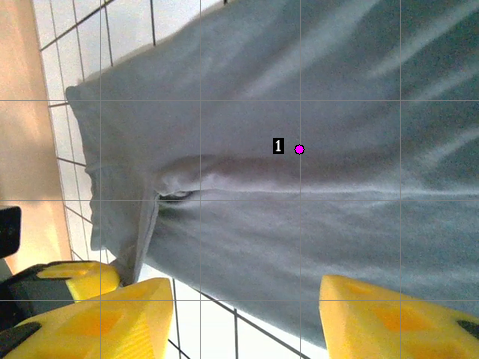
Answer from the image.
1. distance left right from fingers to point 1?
Approximately 35 mm to the right.
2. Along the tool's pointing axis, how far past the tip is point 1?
Close to 105 mm.
